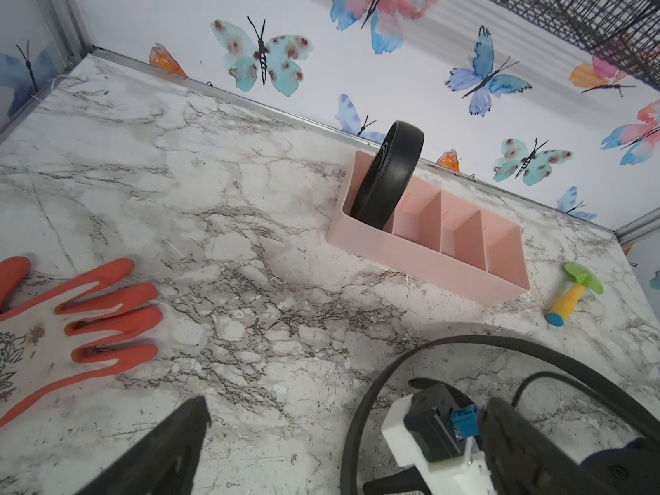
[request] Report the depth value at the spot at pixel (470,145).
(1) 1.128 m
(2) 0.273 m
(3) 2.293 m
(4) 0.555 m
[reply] 4
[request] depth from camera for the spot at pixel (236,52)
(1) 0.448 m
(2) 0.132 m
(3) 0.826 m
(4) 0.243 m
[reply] 1
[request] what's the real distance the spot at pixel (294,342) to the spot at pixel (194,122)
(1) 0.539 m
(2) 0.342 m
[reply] 2
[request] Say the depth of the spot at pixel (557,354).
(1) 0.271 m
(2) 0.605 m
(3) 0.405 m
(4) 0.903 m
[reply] 3
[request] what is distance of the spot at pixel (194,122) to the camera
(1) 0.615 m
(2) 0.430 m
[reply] 2
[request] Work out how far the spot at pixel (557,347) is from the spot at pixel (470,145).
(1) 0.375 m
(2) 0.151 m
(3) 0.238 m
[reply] 1
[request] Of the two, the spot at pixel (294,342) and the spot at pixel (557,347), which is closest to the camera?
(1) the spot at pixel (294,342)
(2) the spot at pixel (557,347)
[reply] 1
